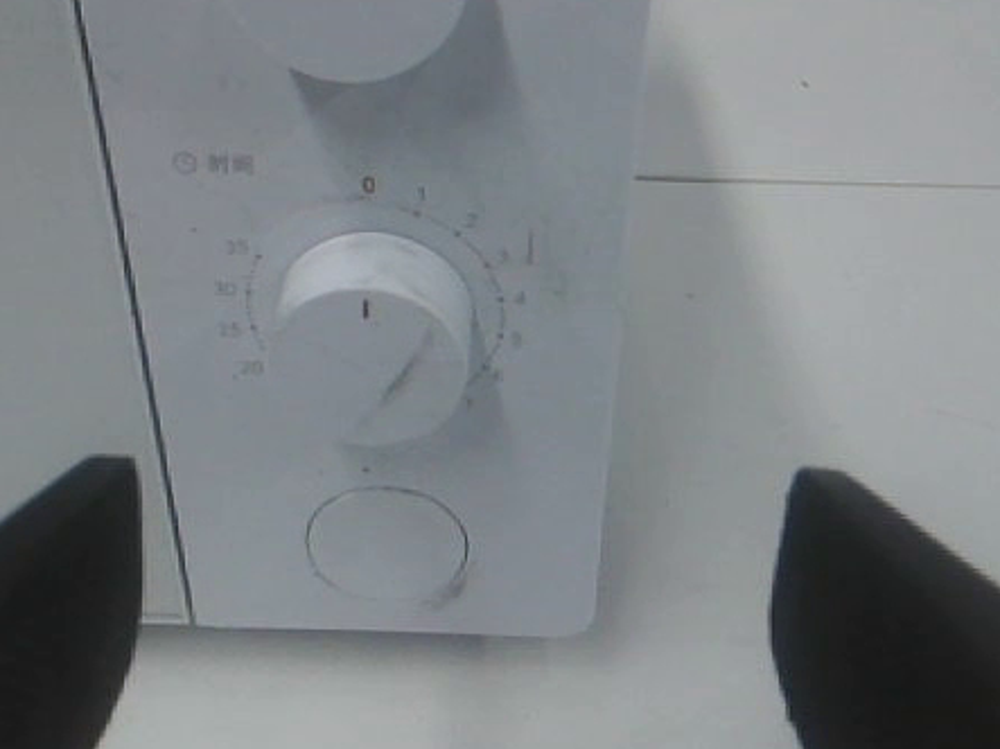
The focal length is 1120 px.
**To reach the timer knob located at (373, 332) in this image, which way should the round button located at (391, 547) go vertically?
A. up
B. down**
A

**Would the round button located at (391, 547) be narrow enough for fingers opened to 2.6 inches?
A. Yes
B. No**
A

